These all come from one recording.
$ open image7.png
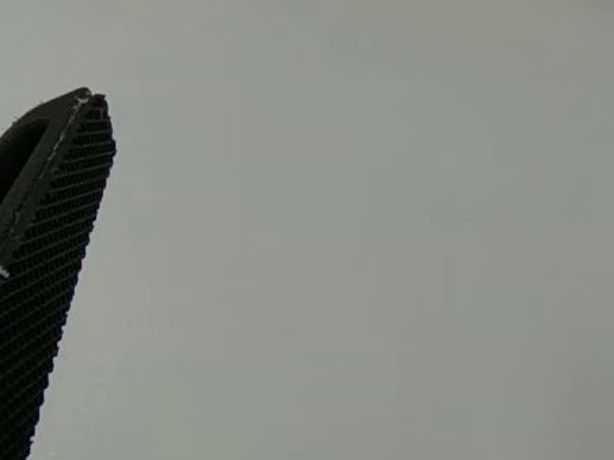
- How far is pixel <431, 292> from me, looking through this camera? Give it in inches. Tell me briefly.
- Along the camera's viewing axis, pixel <431, 292> is 11.3 in out.
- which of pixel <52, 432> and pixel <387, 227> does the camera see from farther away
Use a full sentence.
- Between pixel <52, 432> and pixel <387, 227>, the greater distance from the camera belongs to pixel <387, 227>.
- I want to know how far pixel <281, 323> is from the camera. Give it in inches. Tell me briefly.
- Pixel <281, 323> lies at roughly 11.1 in from the camera.
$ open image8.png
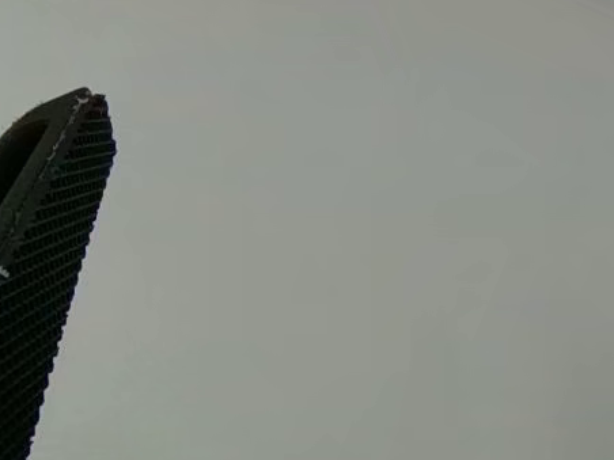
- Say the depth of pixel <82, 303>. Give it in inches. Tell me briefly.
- The camera's distance to pixel <82, 303> comes out to 11.6 in.
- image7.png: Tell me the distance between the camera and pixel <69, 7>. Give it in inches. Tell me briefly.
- Pixel <69, 7> has a depth from the camera of 17.3 in.
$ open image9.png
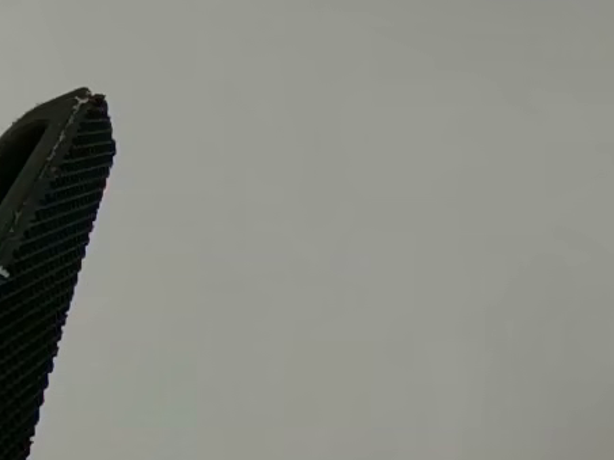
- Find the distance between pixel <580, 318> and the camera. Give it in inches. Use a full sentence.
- In this image, the depth of pixel <580, 318> is roughly 12.1 in.
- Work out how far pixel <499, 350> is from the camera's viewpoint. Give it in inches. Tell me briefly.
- Pixel <499, 350> lies at roughly 11.6 in from the camera.
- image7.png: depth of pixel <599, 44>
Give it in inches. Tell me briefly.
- Looking through the camera, pixel <599, 44> is about 15.3 in away.
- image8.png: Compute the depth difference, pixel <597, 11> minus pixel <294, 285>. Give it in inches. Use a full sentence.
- The additional distance from the camera to pixel <597, 11>, beyond pixel <294, 285>, is 4.5 in.
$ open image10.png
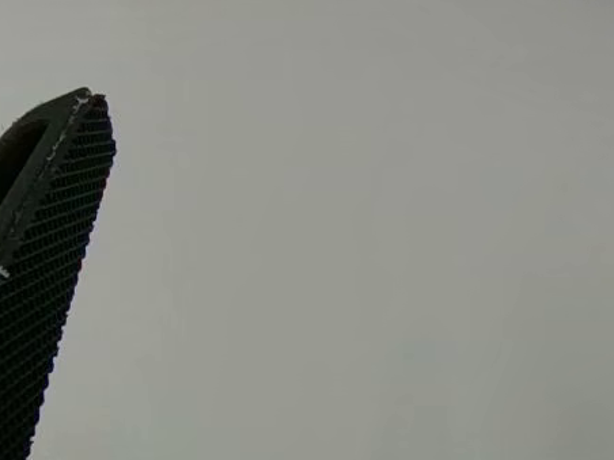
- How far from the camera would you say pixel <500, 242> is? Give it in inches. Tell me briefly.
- The camera's distance to pixel <500, 242> comes out to 12.0 in.
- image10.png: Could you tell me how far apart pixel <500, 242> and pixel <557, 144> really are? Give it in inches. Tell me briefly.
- The estimated distance from pixel <557, 144> to pixel <500, 242> is 2.5 in.
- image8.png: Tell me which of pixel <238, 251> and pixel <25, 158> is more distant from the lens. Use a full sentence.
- Of the pair pixel <238, 251> and pixel <25, 158>, the one farther out is pixel <238, 251>.
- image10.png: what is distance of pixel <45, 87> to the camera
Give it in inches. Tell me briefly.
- By my estimate, pixel <45, 87> is 15.1 in from the camera.
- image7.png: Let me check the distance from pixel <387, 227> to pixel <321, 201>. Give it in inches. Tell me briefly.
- Pixel <387, 227> and pixel <321, 201> are 1.1 in apart.
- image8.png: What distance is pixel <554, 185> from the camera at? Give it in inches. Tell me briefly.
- The range from the camera to pixel <554, 185> is 12.7 in.
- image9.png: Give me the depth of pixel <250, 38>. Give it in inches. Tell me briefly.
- The camera depth at pixel <250, 38> is 16.6 in.
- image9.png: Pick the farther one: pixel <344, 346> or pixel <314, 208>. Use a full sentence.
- Of pixel <344, 346> and pixel <314, 208>, the more distant from the viewpoint is pixel <314, 208>.
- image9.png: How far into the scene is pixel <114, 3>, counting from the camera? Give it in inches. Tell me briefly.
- Looking through the camera, pixel <114, 3> is about 17.5 in away.
